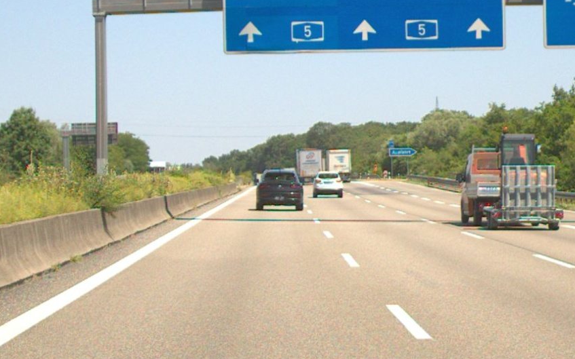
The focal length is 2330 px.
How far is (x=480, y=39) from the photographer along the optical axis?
76.5m

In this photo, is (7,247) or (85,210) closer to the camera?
(7,247)

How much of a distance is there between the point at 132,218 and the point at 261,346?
31.7 metres

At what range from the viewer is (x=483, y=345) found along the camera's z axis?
69.8ft

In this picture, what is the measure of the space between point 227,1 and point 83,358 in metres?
58.1

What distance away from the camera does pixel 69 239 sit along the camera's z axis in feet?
124

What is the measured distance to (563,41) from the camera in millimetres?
76056

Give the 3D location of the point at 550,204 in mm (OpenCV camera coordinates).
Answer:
(7302, 698, 64533)

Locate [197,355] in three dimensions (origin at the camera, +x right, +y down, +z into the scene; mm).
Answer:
(-754, 1473, 19558)

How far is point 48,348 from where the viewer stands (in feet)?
65.8

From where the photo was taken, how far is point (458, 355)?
1988 centimetres

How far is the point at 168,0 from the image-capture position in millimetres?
76931

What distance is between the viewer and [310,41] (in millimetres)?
76482

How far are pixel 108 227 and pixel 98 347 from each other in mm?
25416

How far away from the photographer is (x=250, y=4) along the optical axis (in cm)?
7651

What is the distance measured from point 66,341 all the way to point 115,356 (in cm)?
184

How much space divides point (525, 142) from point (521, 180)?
3467mm

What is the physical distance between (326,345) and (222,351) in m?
1.04

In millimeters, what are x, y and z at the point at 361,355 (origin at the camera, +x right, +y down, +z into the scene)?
(629, 1489, 19832)
